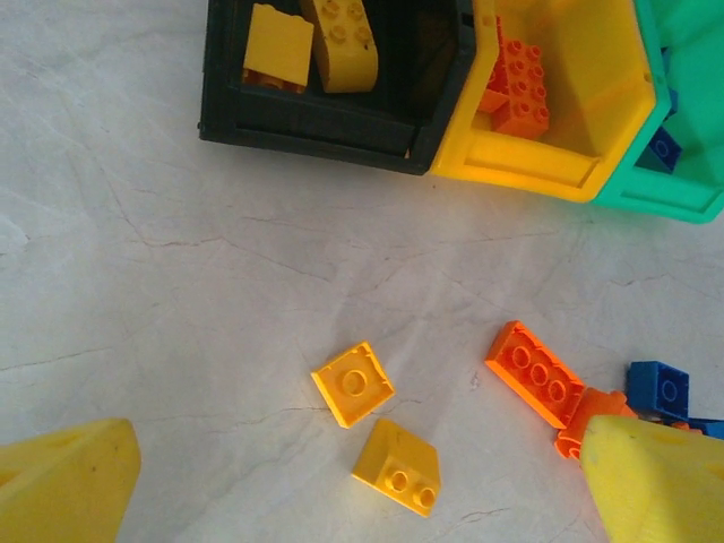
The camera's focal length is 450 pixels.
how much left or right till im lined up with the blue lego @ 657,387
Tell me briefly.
From here, 19.6 cm to the right.

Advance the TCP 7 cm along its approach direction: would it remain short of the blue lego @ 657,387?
Yes.

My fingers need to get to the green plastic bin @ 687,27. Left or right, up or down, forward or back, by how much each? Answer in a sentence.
The move is 26.0 cm to the right, 9.4 cm up and 32.6 cm forward.

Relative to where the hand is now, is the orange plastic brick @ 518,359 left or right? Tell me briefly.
Confirmed: right.

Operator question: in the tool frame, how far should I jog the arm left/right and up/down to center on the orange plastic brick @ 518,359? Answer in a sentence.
The sideways and vertical offset from the gripper's axis to the orange plastic brick @ 518,359 is 9.7 cm to the right and 9.1 cm down.

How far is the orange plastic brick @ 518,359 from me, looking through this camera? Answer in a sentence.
The orange plastic brick @ 518,359 sits about 26.5 cm away.

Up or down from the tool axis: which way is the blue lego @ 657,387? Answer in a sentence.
In the gripper frame, pointing straight at the blue lego @ 657,387 requires the gripper to move down.

